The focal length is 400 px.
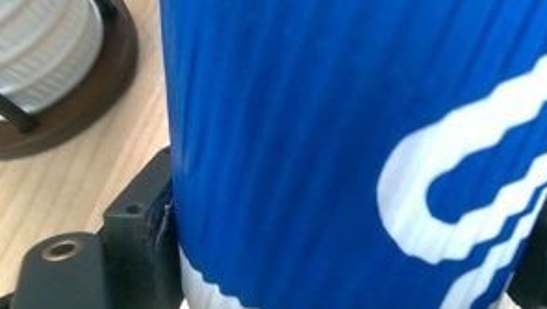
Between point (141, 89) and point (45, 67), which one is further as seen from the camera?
point (141, 89)

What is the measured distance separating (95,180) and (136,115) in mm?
33

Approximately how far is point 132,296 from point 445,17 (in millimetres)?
66

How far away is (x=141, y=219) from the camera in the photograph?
0.227 feet

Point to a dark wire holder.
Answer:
(38, 119)

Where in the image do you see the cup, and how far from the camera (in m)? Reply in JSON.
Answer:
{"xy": [343, 106], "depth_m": 0.045}

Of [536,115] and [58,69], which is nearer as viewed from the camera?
[536,115]

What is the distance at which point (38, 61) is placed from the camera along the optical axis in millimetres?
156

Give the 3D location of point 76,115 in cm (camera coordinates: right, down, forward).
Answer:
(-8.4, -1.7, 17.5)

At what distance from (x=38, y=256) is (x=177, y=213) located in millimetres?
22

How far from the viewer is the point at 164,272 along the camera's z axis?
0.246 ft

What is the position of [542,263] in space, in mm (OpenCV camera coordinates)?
(49, 20, 71)

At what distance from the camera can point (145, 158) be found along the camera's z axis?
0.18 metres

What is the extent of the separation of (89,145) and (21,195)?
0.109ft

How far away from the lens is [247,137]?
2.00 inches

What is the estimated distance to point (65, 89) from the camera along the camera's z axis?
17.4cm

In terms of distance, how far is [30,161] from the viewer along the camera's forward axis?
0.583ft

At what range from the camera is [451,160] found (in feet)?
0.16

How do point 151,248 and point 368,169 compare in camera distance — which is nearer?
point 368,169
